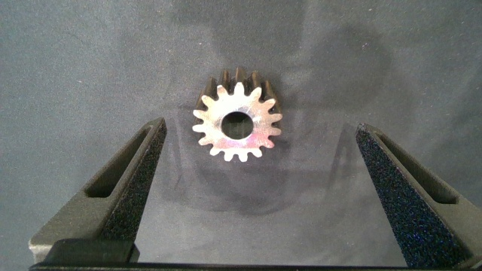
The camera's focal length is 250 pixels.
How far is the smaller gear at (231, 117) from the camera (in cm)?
11.5
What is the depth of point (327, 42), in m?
0.12
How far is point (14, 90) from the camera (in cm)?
13.0
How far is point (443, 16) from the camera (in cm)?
11.3
